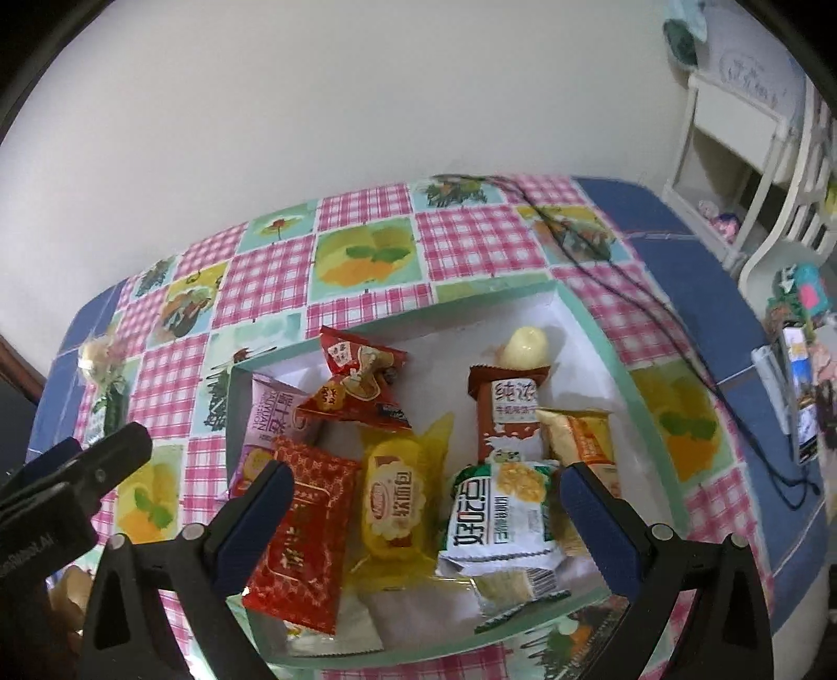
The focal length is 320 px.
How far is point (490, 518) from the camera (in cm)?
14.4
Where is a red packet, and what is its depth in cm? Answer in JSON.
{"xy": [364, 369], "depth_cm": 20.2}
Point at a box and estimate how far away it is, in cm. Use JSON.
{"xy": [445, 338], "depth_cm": 26.4}
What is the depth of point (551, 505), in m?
0.147
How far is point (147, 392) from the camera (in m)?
0.268
